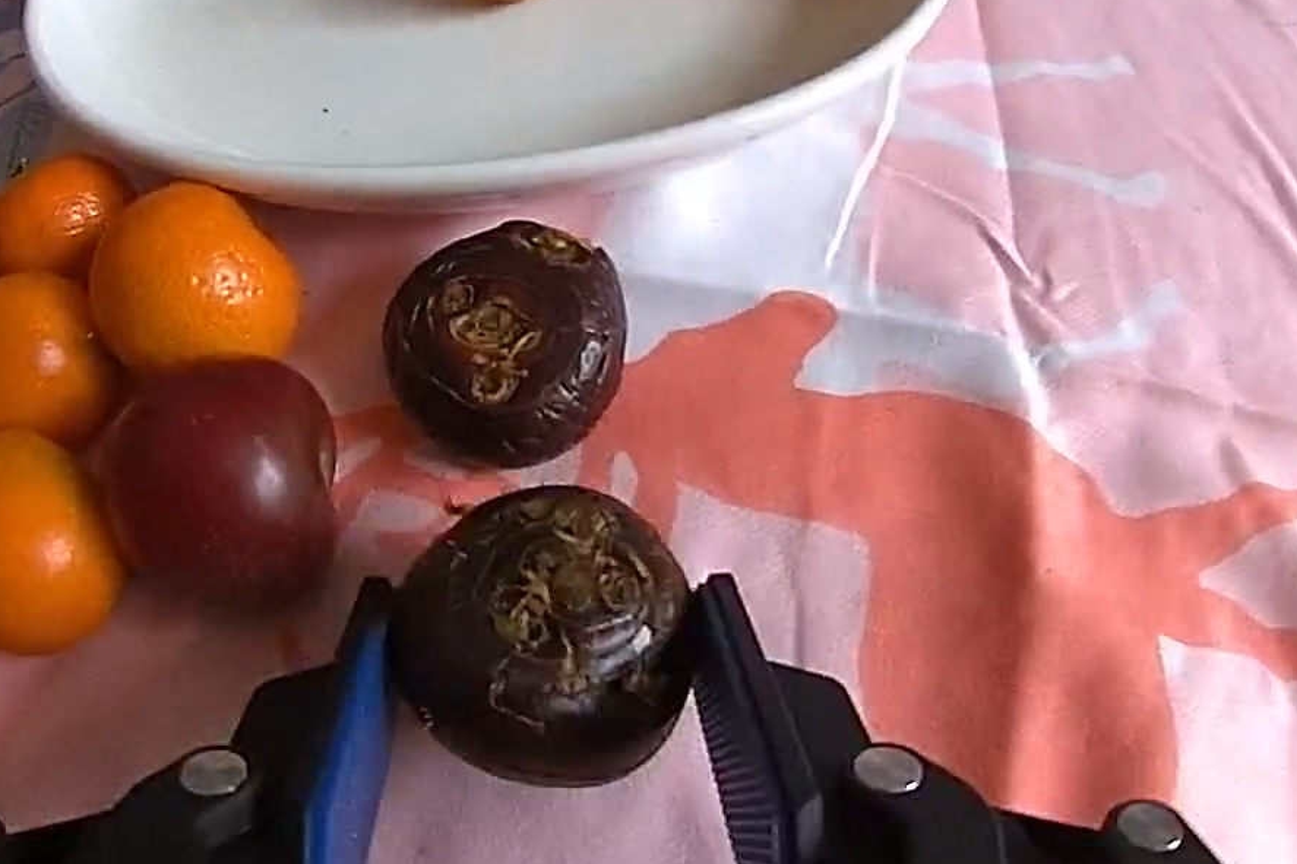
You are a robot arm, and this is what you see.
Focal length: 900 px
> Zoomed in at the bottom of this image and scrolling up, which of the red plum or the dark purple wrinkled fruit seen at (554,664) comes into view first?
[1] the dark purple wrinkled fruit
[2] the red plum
1
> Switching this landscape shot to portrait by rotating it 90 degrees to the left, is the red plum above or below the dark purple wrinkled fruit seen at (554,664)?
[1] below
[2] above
1
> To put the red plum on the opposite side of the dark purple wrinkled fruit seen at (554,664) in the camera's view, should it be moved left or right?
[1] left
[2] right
2
